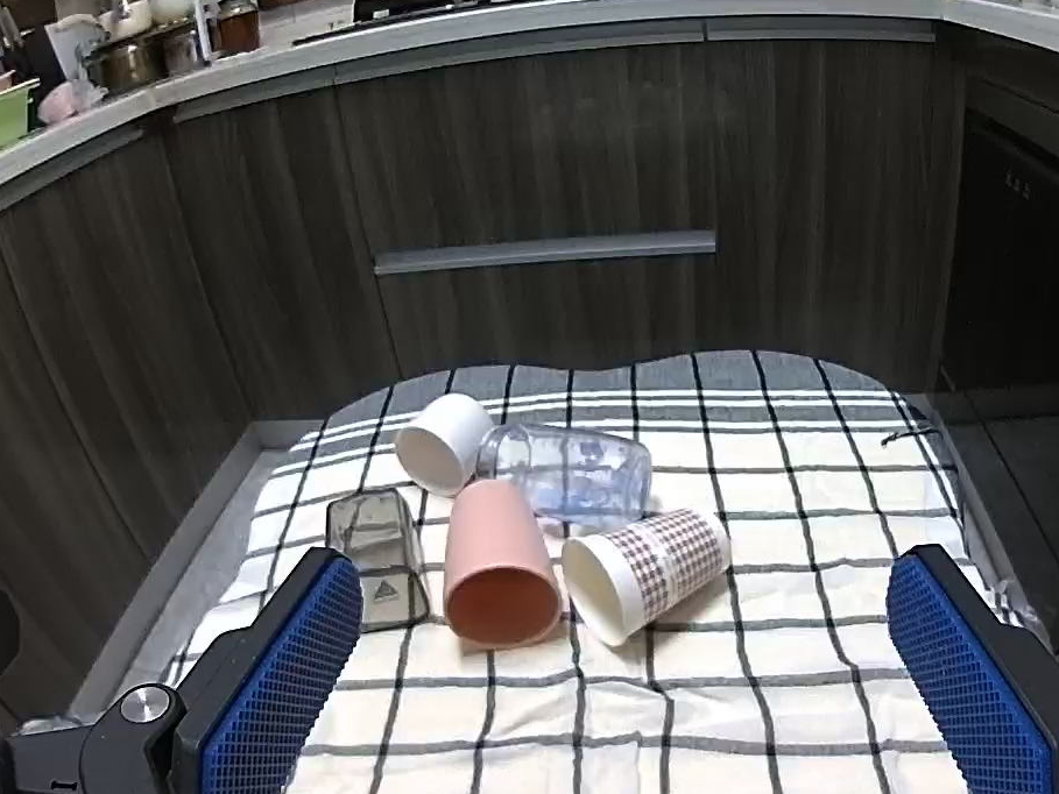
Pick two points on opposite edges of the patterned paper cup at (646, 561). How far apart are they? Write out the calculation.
True size ~ 6.0 cm
Opposite edges: (635, 523), (662, 616)
Size in the image = sqrt((662 - 635)**2 + (616 - 523)**2) = 97 px
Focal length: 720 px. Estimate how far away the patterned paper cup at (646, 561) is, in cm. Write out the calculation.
Distance from the camera = focal length * true size / size in the image = 720 * 6.0 / 97 = 44.5 cm
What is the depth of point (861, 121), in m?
1.042
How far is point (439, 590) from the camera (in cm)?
48.6
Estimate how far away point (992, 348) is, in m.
0.982
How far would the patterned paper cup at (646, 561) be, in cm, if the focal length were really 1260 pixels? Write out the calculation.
Distance from the camera = focal length * true size / size in the image = 1260 * 6.0 / 97 = 77.9 cm
